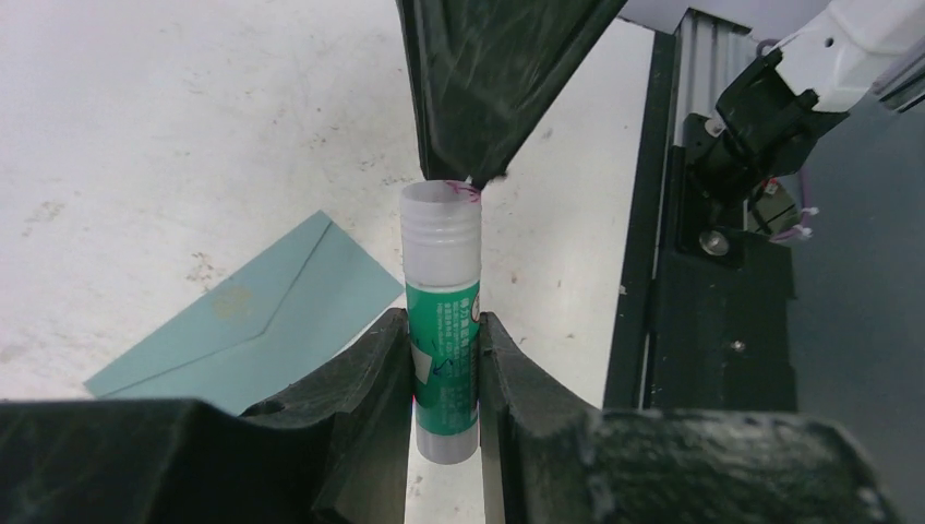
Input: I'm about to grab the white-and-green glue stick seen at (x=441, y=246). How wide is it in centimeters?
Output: 1.8 centimeters.
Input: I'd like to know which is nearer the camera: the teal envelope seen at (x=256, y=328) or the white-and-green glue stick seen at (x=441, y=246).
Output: The white-and-green glue stick.
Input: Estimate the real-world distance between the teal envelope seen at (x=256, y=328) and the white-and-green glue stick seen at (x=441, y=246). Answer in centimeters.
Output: 31.4 centimeters.
